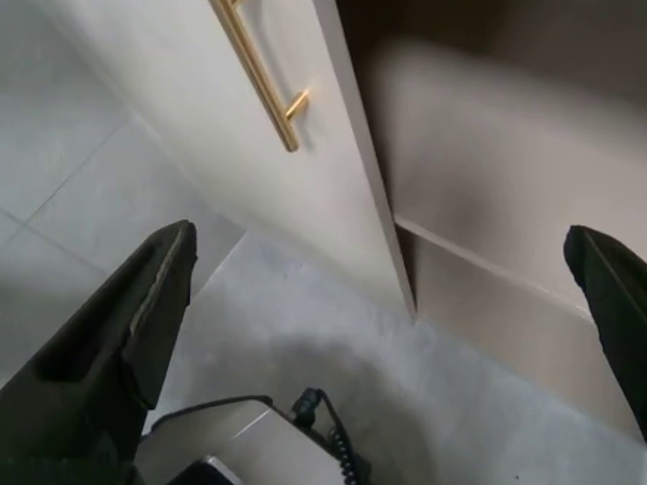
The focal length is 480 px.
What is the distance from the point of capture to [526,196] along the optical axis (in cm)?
46.4

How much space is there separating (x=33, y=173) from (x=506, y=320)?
65.3cm

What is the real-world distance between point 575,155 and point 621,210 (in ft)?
0.234

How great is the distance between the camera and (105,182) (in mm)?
682

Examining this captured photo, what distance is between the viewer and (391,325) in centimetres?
84.1

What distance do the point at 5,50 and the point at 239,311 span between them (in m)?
0.566

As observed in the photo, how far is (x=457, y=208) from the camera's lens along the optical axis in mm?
481

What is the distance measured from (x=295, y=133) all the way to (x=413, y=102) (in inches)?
8.70

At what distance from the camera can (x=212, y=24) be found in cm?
28.5

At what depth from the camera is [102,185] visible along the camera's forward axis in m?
0.680

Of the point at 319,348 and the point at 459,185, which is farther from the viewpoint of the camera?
the point at 319,348

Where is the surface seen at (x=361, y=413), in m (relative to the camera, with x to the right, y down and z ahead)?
(0.066, 0.289, 0.803)

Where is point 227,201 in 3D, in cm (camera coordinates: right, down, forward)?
(-14.6, -6.4, 75.2)

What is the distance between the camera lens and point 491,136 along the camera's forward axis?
497 mm

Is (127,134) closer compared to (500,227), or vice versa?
(500,227)

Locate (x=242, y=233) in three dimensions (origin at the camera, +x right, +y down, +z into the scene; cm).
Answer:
(-15.9, -1.8, 96.8)

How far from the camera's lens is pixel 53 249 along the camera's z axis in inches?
26.54

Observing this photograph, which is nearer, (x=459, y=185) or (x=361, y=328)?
(x=459, y=185)

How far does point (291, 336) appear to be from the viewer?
0.893 meters

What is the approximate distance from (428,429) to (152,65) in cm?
64.7

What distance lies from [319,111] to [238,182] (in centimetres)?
29.6
